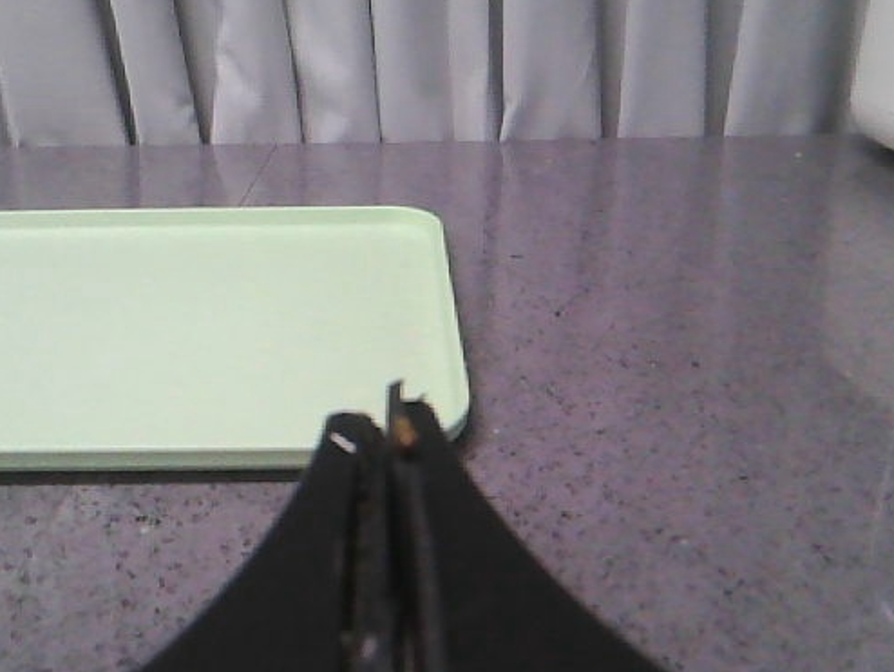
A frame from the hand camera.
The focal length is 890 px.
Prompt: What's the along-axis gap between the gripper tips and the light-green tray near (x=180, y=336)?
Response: roughly 10.4 inches

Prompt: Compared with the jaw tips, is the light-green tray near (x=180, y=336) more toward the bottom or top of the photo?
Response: top

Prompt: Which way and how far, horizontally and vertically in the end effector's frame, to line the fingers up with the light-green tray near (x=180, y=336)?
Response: left 3.5 inches, down 4.6 inches

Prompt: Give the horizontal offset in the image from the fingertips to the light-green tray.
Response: left 3.5 inches

